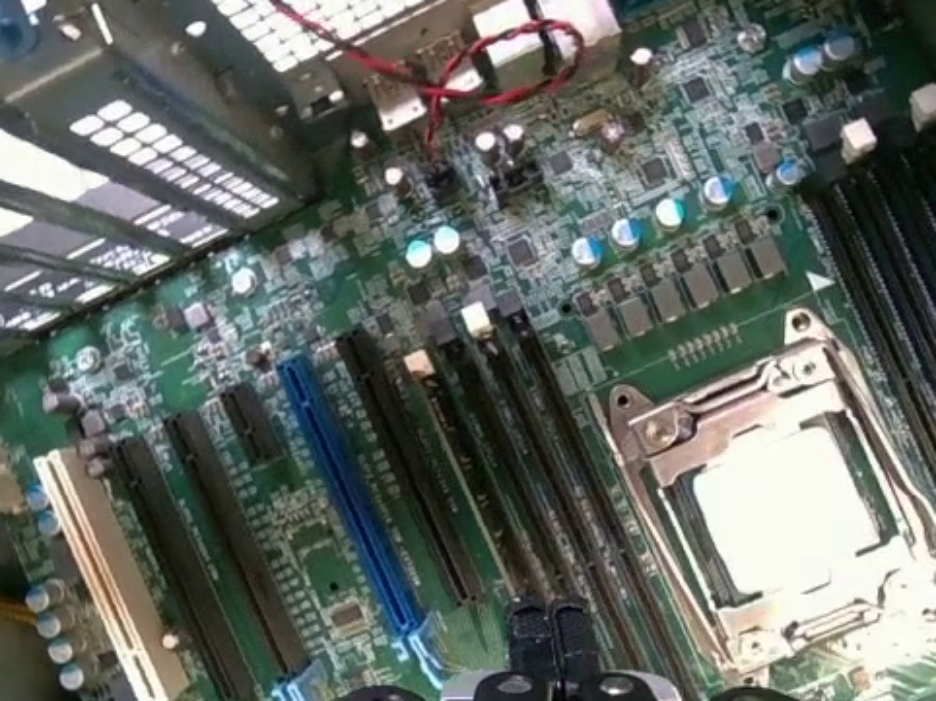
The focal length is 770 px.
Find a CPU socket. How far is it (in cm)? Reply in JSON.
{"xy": [789, 523], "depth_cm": 22.1}
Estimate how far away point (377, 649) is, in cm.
24.3
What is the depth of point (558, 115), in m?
0.23
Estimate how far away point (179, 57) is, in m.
0.16
